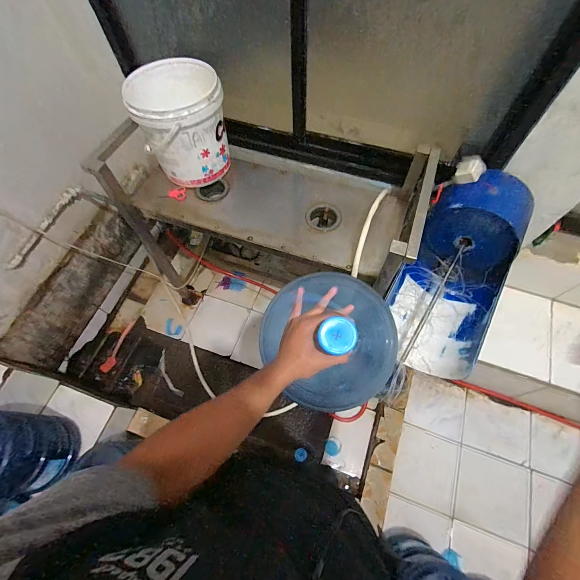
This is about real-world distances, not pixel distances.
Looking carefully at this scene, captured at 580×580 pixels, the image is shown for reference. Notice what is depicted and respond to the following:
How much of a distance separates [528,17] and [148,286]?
179.5 cm

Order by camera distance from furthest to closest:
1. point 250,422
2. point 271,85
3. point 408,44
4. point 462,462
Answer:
point 462,462 → point 271,85 → point 408,44 → point 250,422

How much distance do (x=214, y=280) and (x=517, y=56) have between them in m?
1.501

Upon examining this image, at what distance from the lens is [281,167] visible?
4.049 feet

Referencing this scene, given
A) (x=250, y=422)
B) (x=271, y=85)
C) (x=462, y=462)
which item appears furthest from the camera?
(x=462, y=462)

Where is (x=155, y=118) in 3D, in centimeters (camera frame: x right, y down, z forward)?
(-41.0, -52.4, 93.6)

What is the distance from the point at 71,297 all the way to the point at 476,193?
1.673 m

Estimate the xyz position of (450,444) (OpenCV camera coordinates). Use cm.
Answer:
(71.8, 69.1, 136.8)

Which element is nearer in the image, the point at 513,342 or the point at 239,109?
the point at 239,109

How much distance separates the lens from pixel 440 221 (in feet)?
3.235

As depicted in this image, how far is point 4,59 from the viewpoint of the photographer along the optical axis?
3.279ft

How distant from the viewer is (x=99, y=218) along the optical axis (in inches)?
59.13

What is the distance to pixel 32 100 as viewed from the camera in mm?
1080

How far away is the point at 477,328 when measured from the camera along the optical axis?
3.065 feet

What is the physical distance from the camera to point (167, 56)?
1097 millimetres

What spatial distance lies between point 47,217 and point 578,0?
5.692 feet

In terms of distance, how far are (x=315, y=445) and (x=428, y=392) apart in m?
0.587

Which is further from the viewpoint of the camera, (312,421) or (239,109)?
(312,421)

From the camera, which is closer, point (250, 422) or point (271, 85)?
point (250, 422)

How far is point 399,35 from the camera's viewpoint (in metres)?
0.874

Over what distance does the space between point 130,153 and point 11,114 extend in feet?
1.774

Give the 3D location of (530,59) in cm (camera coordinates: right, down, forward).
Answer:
(60.3, -57.8, 76.9)

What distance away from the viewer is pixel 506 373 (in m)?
1.397
